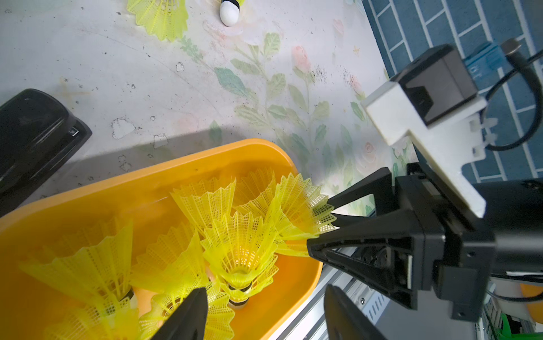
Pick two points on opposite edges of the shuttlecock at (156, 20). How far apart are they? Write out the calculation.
Real size ≈ 5.8 cm
Opposite edges: (136, 20), (186, 20)
Apparent size = 186 − 136 = 50 px
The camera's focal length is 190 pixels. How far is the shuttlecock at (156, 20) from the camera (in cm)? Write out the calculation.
Depth = focal length × real size ÷ apparent size = 190 × 5.8 ÷ 50 = 22.0 cm
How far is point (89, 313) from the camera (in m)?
0.139
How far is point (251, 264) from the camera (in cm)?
16.7
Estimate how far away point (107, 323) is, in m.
0.143
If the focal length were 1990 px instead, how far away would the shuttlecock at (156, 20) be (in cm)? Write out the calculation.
Depth = focal length × real size ÷ apparent size = 1990 × 5.8 ÷ 50 = 230.8 cm
